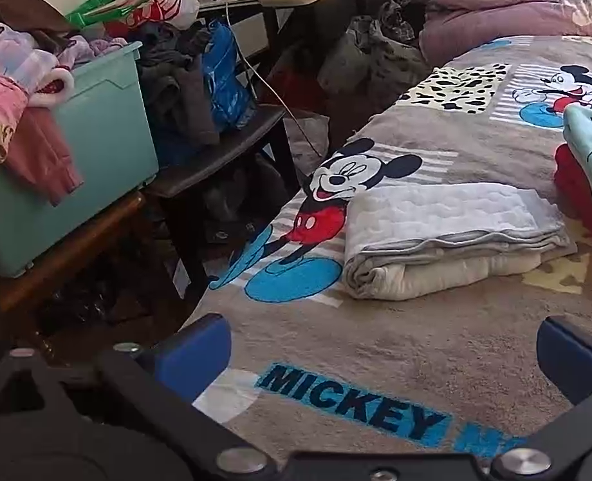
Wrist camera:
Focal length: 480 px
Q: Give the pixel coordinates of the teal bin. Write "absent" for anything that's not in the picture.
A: (111, 135)
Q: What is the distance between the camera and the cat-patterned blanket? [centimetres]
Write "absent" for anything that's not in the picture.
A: absent
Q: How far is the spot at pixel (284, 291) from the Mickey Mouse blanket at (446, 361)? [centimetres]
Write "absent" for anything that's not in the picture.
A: 20.4 cm
